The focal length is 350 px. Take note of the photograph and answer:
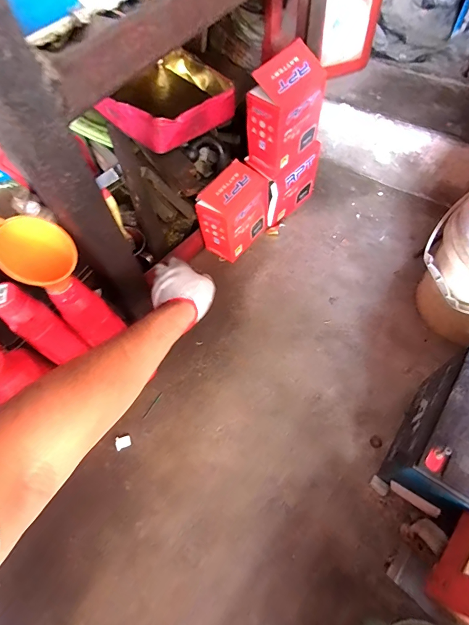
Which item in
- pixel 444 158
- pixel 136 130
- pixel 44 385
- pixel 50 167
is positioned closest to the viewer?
pixel 44 385

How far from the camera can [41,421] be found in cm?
26.5

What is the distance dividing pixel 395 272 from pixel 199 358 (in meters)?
0.44

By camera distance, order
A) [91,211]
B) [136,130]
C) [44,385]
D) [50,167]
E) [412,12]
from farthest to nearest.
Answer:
[412,12]
[136,130]
[91,211]
[50,167]
[44,385]

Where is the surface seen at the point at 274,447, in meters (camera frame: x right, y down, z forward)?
(0.067, 0.224, 0.574)

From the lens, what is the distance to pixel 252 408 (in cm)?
60.8

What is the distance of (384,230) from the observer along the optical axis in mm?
781

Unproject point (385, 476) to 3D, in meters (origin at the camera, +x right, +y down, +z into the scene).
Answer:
(0.235, 0.255, 0.538)

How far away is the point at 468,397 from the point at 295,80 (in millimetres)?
548

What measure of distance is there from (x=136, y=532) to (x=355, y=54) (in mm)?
1029

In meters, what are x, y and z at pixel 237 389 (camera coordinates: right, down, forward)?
(0.005, 0.139, 0.625)

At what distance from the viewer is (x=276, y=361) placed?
64.6 centimetres

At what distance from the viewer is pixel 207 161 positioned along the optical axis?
0.82m

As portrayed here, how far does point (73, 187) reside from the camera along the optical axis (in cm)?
37.7

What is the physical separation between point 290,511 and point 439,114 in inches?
31.98

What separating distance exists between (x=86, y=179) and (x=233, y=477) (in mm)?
478

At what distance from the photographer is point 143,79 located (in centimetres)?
83.2

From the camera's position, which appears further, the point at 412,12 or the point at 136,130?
the point at 412,12

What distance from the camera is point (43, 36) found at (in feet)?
1.10

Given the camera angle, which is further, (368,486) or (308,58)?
(308,58)

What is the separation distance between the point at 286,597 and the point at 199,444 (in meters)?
0.24

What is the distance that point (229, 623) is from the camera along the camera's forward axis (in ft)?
1.56

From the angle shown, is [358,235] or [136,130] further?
[358,235]
